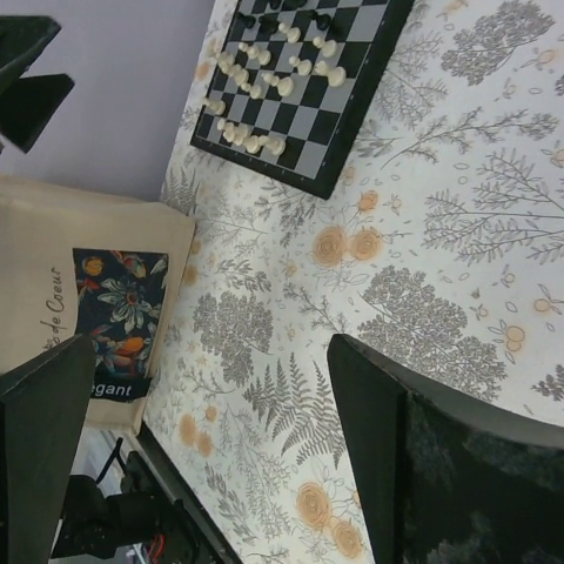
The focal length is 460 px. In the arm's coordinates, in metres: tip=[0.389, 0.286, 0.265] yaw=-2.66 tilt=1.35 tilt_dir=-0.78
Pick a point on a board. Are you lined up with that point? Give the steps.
Board: at (317, 120)
Spot straight below the gripper: (532, 389)
Error right in the picture ≈ -0.122 m
Error up in the picture ≈ 0.269 m
Picture right, in the arm's axes = (cos(yaw), sin(yaw)) = (cos(-2.66), sin(-2.66)) = (-0.886, -0.463)
Picture up, in the arm's axes = (-sin(yaw), cos(yaw)) = (0.463, -0.886)
Move = error right × picture right + error up × picture up = -0.122 × (-0.886, -0.463) + 0.269 × (0.463, -0.886) = (0.233, -0.182) m
Goal = tip + move = (0.389, 0.286) + (0.233, -0.182) = (0.622, 0.104) m
Distance to move = √(0.233² + (-0.182)²) = 0.296 m
Lined up (within 0.02 m)? 0.296 ≥ 0.02, so no
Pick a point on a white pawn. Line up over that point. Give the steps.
White pawn: at (304, 67)
Spot straight below the gripper: (532, 389)
Error right in the picture ≈ -0.126 m
Error up in the picture ≈ 0.333 m
Picture right, in the arm's axes = (cos(yaw), sin(yaw)) = (cos(-2.66), sin(-2.66)) = (-0.886, -0.463)
Picture up, in the arm's axes = (-sin(yaw), cos(yaw)) = (0.463, -0.886)
Move = error right × picture right + error up × picture up = -0.126 × (-0.886, -0.463) + 0.333 × (0.463, -0.886) = (0.266, -0.237) m
Goal = tip + move = (0.389, 0.286) + (0.266, -0.237) = (0.655, 0.049) m
Distance to move = √(0.266² + (-0.237)²) = 0.356 m
Lined up already (within 0.02 m)? 0.356 ≥ 0.02, so no
